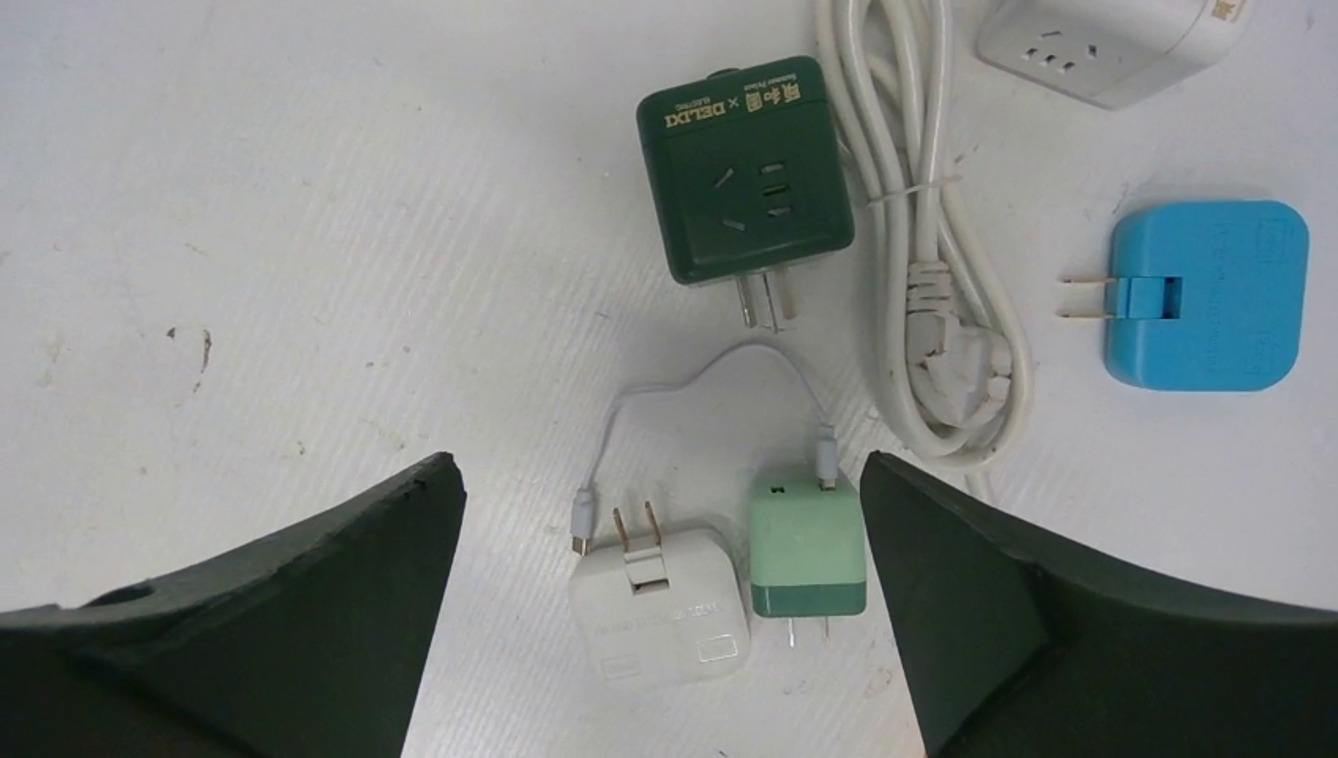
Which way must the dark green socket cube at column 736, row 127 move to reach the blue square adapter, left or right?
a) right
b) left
a

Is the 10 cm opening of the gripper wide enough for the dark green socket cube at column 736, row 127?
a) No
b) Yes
b

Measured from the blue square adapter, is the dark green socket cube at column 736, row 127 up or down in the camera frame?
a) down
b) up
b

